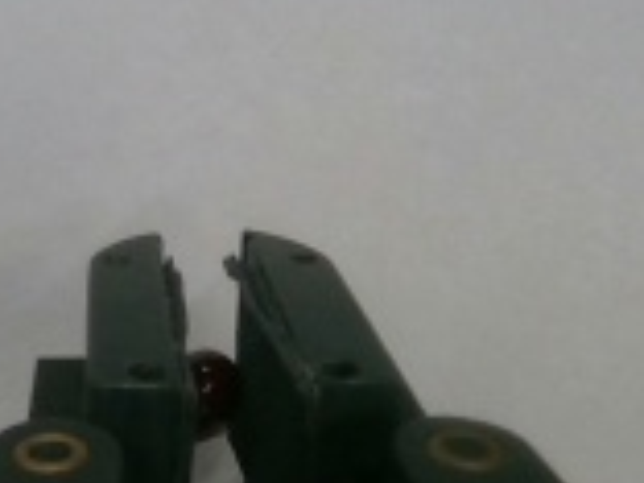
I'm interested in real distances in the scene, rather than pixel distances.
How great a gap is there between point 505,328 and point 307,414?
0.071m

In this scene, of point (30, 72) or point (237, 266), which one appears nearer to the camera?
point (237, 266)

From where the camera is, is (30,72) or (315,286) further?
(30,72)

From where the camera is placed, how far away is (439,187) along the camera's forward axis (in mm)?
149

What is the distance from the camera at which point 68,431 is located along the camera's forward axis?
7.0 centimetres

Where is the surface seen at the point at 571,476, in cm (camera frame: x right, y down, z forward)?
(3.3, 3.2, 13.3)

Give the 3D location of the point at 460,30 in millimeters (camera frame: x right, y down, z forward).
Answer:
(23, -36, 166)

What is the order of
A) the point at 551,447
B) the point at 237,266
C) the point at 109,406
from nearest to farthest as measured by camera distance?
the point at 109,406, the point at 237,266, the point at 551,447

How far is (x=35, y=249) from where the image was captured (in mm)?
123

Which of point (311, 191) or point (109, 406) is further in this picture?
point (311, 191)

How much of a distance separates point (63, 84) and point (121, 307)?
63 mm

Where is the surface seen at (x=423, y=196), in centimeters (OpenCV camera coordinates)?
(1.5, -0.7, 14.7)

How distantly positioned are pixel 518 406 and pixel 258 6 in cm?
7.7

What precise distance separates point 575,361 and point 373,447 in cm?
7.3

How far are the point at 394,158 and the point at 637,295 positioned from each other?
0.042 meters

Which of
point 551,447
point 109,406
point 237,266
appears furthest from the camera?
point 551,447

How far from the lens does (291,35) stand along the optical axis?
155 mm

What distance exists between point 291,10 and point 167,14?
0.071ft

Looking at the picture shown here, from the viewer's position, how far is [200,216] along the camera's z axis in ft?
0.439

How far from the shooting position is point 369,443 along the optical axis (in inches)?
2.97

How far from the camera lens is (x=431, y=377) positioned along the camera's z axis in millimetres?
133

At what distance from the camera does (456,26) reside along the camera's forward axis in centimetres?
16.6

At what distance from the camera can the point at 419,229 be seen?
0.473ft
